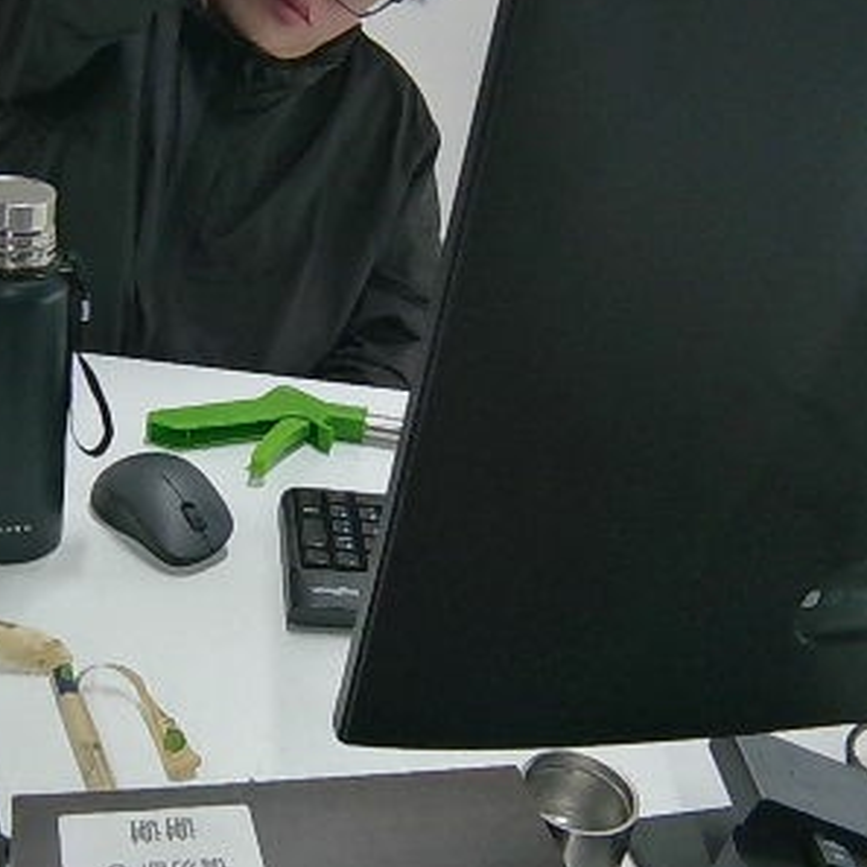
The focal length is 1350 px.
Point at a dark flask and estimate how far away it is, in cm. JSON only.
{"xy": [7, 278], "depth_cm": 73.4}
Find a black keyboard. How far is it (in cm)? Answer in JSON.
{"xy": [331, 526], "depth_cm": 86.4}
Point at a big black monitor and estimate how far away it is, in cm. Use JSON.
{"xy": [856, 220], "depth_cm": 42.6}
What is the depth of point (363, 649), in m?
0.490
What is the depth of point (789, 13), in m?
0.382
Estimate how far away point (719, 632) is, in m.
0.519
